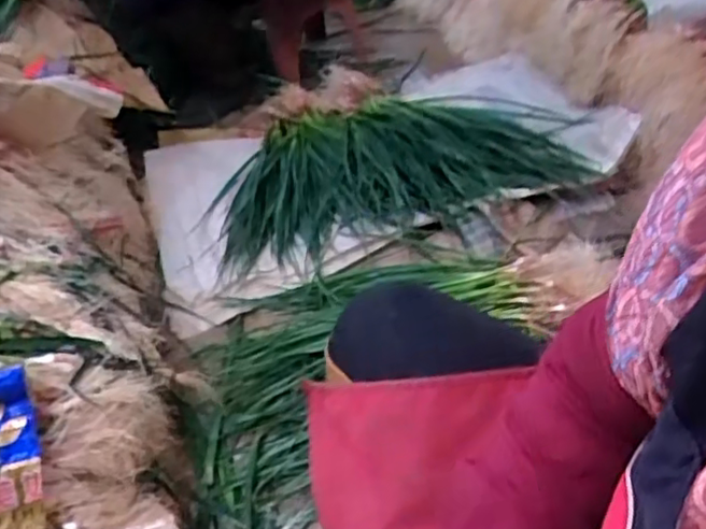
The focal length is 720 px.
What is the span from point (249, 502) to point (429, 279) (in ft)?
1.510

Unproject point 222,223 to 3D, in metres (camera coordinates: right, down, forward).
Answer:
(-0.272, -0.086, 1.496)

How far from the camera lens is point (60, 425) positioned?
73.8 cm

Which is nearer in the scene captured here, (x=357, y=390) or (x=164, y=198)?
(x=357, y=390)

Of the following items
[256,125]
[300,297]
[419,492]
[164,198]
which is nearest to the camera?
[419,492]

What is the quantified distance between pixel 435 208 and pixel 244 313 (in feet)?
1.302

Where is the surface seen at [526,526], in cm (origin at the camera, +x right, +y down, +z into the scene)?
(9.9, 15.0, 40.8)

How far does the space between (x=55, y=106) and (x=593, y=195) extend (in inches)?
37.42

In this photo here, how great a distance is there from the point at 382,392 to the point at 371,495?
0.079m

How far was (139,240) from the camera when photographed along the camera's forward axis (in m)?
1.395

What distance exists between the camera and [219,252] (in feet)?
4.413

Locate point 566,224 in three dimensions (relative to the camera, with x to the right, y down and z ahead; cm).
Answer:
(38.7, -7.3, 129.4)

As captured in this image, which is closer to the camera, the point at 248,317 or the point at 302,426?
the point at 302,426

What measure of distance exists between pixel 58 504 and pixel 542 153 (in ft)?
3.811

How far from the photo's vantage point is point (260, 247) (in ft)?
4.363

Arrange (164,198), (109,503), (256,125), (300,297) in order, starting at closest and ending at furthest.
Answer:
(109,503), (300,297), (164,198), (256,125)

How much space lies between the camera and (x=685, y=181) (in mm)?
291

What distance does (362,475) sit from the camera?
21.13 inches

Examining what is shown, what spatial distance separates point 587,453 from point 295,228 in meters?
1.015

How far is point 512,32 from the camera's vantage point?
6.031ft

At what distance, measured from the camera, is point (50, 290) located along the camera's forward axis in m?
0.902

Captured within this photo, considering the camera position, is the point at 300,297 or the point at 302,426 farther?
the point at 300,297

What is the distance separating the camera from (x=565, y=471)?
41.9cm
